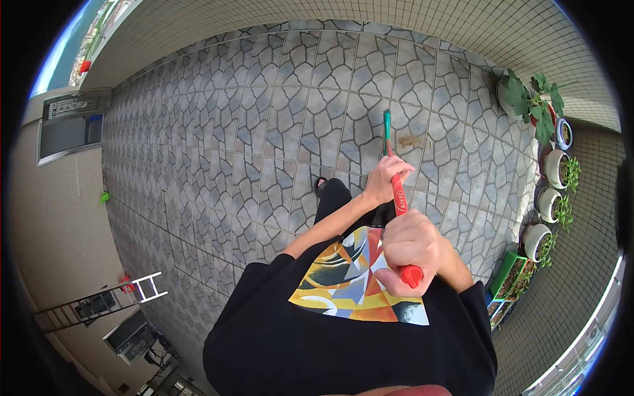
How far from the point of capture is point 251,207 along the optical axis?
1.727m

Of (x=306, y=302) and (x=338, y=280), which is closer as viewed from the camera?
(x=306, y=302)

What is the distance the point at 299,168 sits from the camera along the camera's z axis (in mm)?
1537

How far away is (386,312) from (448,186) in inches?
54.13

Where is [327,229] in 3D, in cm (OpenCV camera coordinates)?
(1.3, 4.4, 44.9)

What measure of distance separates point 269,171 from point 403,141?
3.426 feet

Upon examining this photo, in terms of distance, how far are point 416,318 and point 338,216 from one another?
288 millimetres

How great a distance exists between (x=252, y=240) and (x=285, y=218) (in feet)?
1.418

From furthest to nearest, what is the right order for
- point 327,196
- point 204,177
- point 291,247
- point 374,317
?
1. point 204,177
2. point 327,196
3. point 291,247
4. point 374,317

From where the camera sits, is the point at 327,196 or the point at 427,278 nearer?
the point at 427,278

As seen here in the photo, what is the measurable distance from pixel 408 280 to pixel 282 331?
0.582 ft

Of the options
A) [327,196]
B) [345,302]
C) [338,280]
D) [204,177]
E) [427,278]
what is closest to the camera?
[427,278]

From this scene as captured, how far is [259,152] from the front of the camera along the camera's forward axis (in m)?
1.552

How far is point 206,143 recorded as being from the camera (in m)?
1.629

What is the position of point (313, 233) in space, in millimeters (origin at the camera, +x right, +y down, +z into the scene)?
(-18, 53, 451)

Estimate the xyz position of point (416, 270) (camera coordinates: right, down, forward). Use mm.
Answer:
(96, 61, 183)

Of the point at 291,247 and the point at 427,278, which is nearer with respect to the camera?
the point at 427,278

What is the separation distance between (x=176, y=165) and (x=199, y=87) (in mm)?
882

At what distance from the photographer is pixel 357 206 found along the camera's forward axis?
466 mm

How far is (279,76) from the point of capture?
4.273 ft

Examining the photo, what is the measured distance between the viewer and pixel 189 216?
1.959 metres

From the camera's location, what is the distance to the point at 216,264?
81.20 inches

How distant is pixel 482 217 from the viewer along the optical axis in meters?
1.254
